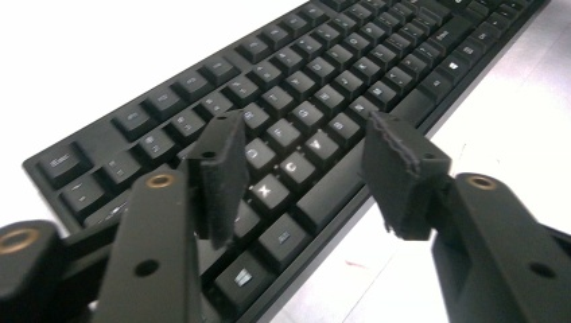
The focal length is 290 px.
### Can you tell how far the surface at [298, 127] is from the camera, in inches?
around 6.3 in

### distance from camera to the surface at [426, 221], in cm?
around 8.6 cm

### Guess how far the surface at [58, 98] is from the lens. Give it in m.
around 0.177 m

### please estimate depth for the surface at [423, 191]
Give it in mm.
around 82 mm

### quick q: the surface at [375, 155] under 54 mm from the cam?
no

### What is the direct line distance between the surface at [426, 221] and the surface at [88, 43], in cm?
around 23.7 cm

